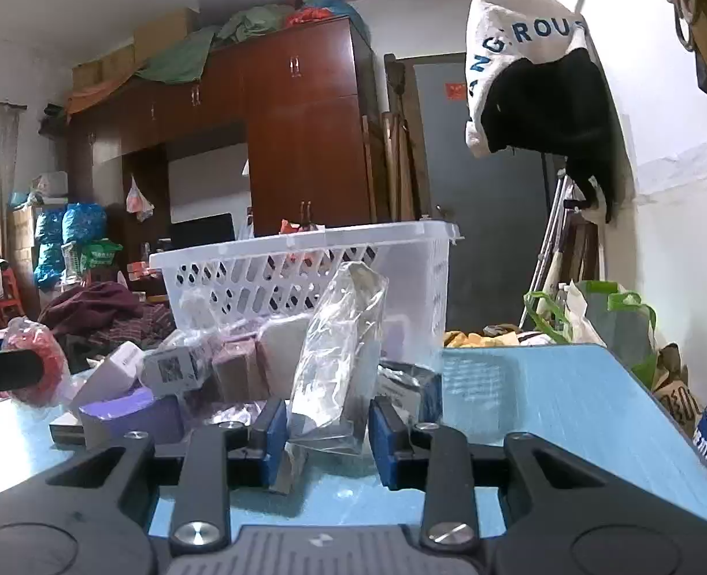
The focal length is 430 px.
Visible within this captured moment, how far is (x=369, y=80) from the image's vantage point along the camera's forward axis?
265.6 centimetres

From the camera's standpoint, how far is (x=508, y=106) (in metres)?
1.169

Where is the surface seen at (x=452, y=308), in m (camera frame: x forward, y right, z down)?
(2.700, 0.630, 0.131)

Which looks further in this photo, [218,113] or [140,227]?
[140,227]

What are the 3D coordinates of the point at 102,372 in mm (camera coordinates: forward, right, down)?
(238, -160, 53)

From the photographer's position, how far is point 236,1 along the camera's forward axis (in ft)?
8.357

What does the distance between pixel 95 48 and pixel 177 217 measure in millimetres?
2017

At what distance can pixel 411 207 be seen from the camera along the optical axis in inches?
108.58

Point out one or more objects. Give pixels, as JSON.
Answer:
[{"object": "clear plastic packet", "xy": [337, 347]}]

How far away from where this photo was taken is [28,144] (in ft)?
9.841

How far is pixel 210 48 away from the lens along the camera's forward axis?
2598 millimetres

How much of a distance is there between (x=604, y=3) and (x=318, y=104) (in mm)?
1856

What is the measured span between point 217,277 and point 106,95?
3.574m

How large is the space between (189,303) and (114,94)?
137.74 inches

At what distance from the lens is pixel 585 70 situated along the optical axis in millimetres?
1085

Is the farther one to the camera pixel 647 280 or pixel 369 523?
pixel 647 280

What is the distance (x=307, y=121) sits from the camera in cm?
250.1

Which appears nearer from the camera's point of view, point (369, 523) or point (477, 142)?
point (369, 523)
